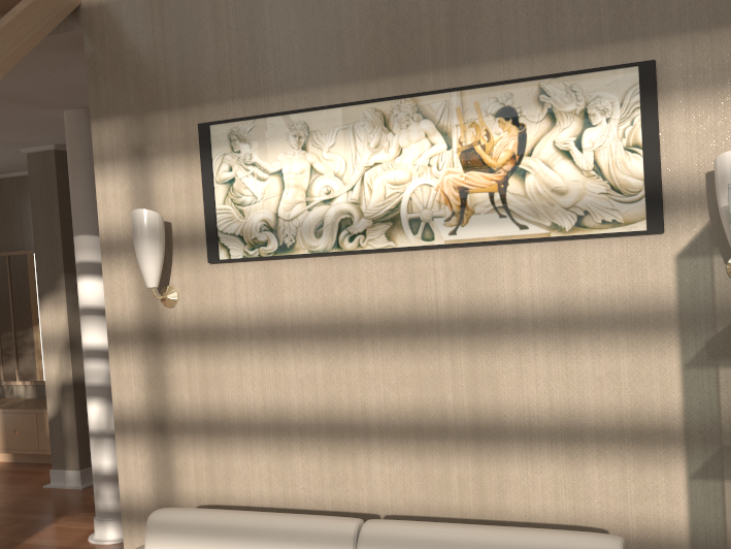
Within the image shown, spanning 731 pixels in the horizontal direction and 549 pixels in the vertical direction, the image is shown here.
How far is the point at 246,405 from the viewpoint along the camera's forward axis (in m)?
3.20

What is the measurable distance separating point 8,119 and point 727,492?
4.29m

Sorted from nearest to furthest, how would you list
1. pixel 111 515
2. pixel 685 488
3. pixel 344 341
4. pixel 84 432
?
pixel 685 488 → pixel 344 341 → pixel 111 515 → pixel 84 432

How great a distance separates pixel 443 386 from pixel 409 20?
116 centimetres

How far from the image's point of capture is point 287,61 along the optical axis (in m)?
3.07

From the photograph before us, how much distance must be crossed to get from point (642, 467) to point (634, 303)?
0.48 m

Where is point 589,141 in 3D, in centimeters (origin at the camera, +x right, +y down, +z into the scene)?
(65, -39, 268)

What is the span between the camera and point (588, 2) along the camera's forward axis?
2677 millimetres

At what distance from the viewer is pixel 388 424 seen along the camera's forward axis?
2.99m

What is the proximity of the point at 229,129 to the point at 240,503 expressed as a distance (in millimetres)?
1311

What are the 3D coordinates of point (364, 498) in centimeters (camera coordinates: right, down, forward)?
(0, 75, 303)

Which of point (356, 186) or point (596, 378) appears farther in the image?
point (356, 186)

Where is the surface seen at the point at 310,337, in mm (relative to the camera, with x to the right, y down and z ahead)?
(-185, 215, 3087)

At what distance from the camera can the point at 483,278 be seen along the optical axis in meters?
2.84

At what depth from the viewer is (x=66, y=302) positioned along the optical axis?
6379 millimetres

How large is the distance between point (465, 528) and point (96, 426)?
3.14 m

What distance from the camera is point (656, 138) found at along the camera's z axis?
260 centimetres

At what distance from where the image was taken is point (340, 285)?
3.03m

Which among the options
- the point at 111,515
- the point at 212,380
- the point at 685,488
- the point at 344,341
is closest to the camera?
the point at 685,488

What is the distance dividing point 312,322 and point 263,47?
37.1 inches

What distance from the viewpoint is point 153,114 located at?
130 inches

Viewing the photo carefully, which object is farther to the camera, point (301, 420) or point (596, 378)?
point (301, 420)

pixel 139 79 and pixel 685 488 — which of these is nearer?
pixel 685 488
